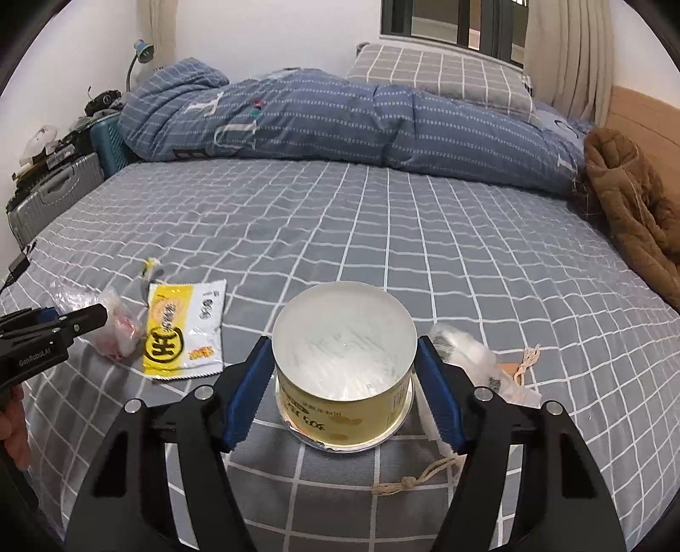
Estimate the real-world distance between pixel column 429, row 366 and pixel column 162, row 319. Roughly is fine. Answer in a sentence. Answer: Pixel column 162, row 319 lies at a distance from pixel column 429, row 366 of about 232 millimeters.
For this image, determine the depth of pixel column 162, row 319. Roughly is fine. Answer in a sentence. Answer: The distance between the lens and pixel column 162, row 319 is 200 millimeters.
Quick check: how far is pixel column 170, row 181 from pixel column 315, row 115? Roughly is fine. Answer in a sentence. Answer: The direct distance between pixel column 170, row 181 and pixel column 315, row 115 works out to 415 millimeters.
